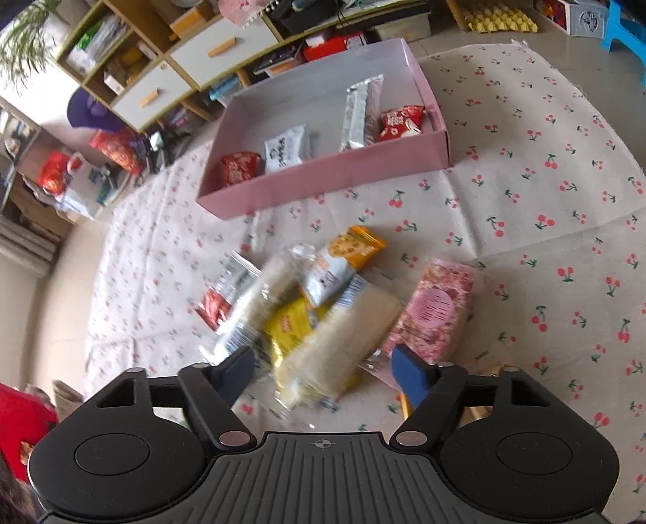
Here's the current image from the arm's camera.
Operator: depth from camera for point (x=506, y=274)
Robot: 18.7 centimetres
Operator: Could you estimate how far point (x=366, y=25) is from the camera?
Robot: 74.3 centimetres
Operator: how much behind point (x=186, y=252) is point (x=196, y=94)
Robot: 66.9 centimetres
